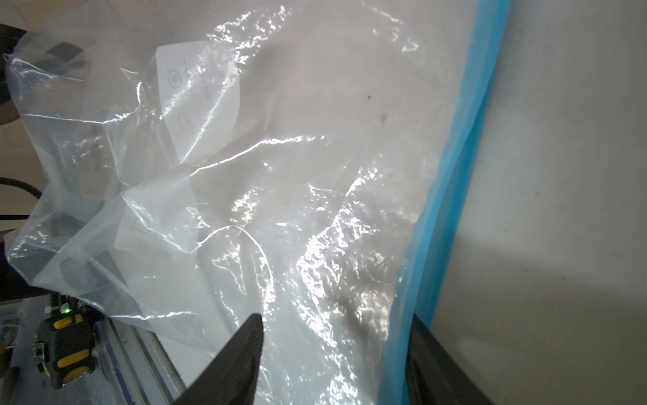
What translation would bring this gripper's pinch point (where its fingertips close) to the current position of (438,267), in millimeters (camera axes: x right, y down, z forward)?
(46, -23, 1)

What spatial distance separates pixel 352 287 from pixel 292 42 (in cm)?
13.4

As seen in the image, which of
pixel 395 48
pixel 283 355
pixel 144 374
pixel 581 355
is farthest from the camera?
pixel 144 374

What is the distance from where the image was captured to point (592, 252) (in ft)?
0.24

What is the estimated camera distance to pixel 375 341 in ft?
0.34

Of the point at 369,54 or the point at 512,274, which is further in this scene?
the point at 369,54

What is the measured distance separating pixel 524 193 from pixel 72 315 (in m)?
0.43

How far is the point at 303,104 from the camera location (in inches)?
5.00

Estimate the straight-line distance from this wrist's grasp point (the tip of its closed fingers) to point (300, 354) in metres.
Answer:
0.04

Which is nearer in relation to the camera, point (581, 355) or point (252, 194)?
point (581, 355)

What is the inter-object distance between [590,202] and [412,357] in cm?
7.7

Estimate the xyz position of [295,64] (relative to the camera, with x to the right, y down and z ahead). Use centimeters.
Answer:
(-2.1, -7.2, 13.2)

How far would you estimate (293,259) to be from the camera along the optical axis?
128 mm

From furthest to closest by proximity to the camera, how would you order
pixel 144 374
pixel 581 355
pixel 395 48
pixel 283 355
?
pixel 144 374
pixel 283 355
pixel 395 48
pixel 581 355

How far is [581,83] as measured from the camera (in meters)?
0.08

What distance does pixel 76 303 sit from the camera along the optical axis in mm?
279

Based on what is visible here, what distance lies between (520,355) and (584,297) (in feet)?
0.09

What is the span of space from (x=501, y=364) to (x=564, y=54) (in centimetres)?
10.7

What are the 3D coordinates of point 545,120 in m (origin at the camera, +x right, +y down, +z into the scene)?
(0.076, -0.025, 0.080)

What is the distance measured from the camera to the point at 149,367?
208mm

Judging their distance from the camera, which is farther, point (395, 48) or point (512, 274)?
point (395, 48)

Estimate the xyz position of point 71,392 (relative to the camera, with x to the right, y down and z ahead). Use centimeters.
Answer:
(-33.9, 23.7, 29.4)

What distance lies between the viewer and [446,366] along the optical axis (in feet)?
0.22

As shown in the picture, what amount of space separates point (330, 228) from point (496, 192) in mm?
73

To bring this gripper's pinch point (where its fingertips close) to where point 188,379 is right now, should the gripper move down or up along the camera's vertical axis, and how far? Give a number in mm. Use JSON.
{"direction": "down", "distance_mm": 85}

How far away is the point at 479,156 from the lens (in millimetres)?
90

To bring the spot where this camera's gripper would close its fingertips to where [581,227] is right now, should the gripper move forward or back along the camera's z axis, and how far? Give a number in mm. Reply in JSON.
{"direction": "back", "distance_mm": 20}
